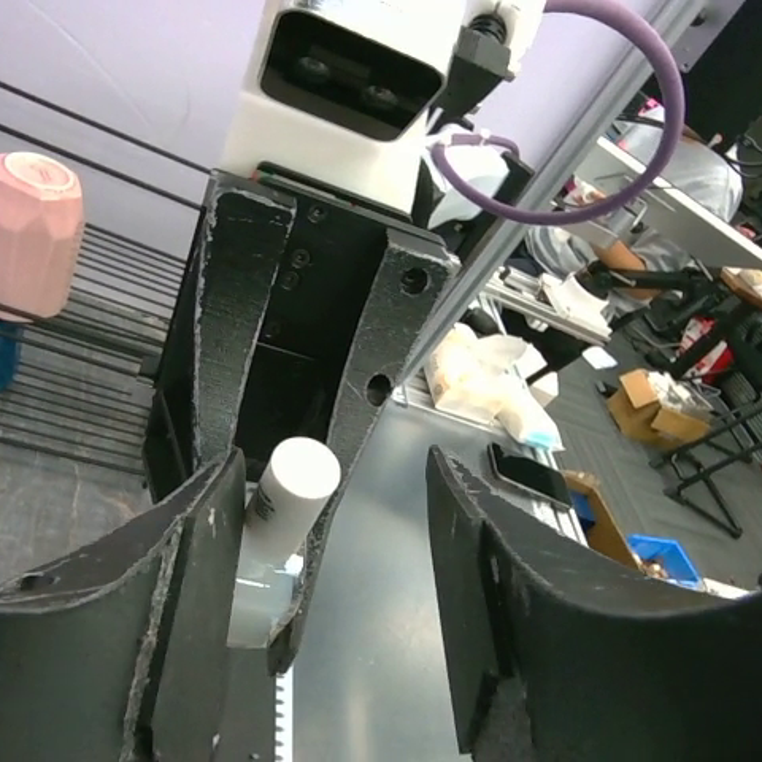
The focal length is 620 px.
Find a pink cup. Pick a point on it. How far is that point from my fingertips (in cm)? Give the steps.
Where the fingertips would meet: at (335, 461), depth ≈ 14.9 cm
Pink cup: at (24, 223), depth ≈ 44.1 cm
Forward = object depth - fingertip depth = 44.1 - 14.9 = 29.2 cm
Right of the fingertips ≈ -22.5 cm
Down from the fingertips ≈ -13.3 cm
Straight-line distance = sqrt(forward^2 + right^2 + down^2) = sqrt(29.2^2 + (-22.5)^2 + (-13.3)^2) = 39.2 cm
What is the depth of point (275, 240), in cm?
16.3
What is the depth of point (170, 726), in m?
0.082
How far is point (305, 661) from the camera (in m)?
0.567
